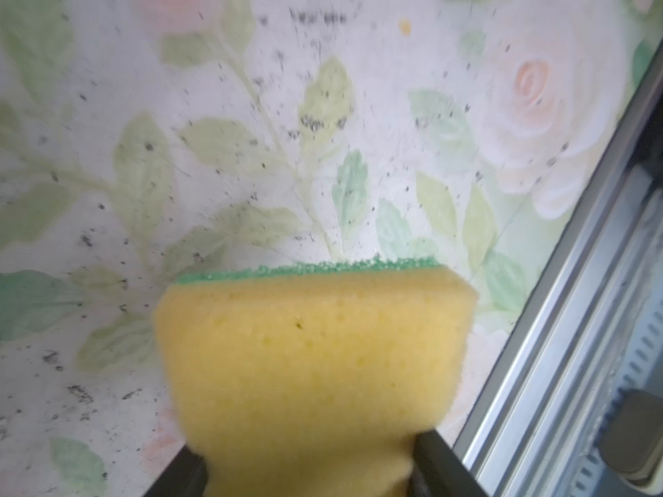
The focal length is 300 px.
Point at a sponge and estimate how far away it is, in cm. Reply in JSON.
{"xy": [314, 358], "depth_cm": 6.4}
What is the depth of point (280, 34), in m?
0.159
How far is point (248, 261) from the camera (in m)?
0.163
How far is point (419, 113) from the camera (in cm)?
18.1
